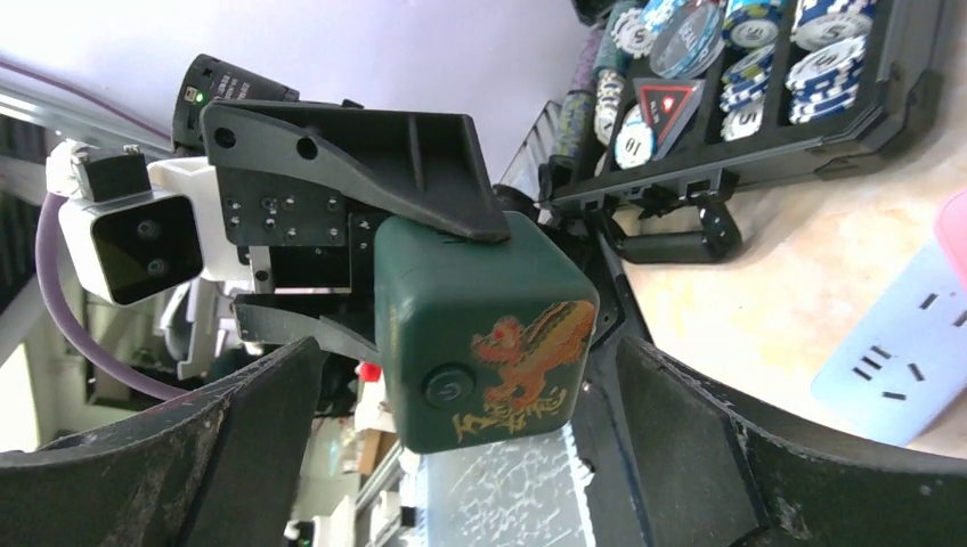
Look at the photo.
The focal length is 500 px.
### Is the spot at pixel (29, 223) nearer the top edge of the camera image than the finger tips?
Yes.

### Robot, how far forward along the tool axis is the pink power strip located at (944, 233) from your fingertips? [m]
Close to 0.053 m.

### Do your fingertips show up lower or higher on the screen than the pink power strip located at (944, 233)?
In the camera image, the fingertips appear lower than the pink power strip located at (944, 233).

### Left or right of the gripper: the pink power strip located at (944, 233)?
Going by the photo, right.

